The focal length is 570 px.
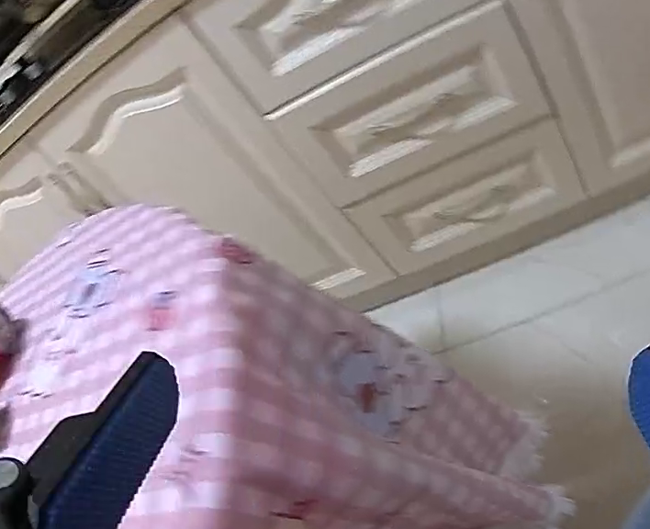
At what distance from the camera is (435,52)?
77.8cm

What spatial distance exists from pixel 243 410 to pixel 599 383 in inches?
30.93

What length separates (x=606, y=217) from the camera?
1.027m

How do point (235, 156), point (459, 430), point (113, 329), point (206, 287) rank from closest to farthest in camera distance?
point (206, 287) < point (113, 329) < point (459, 430) < point (235, 156)

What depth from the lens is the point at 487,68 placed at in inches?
31.18

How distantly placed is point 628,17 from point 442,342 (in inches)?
27.49

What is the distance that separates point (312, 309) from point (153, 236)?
13.9 cm

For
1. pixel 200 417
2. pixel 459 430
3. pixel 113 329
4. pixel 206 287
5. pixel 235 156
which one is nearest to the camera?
pixel 200 417

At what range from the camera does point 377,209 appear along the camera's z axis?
1015 mm

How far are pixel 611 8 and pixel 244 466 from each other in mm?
791

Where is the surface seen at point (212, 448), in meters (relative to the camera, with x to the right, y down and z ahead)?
(-0.052, 0.083, 0.243)

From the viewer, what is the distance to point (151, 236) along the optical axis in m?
0.410

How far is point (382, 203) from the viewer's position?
1005mm

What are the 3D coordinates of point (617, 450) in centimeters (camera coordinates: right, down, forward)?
(44.3, 30.7, 77.3)

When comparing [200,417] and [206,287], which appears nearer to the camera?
[200,417]

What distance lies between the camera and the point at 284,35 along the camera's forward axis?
77.2cm

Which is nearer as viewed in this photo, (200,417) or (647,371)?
(647,371)

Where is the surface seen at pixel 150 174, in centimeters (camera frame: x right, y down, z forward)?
(-31.6, -15.4, 97.5)

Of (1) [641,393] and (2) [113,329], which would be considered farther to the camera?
(2) [113,329]

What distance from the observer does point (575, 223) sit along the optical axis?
3.364ft

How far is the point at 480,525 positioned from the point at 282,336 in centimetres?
22.1

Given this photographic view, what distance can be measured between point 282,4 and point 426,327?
27.56 inches

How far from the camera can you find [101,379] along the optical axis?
33.5 cm
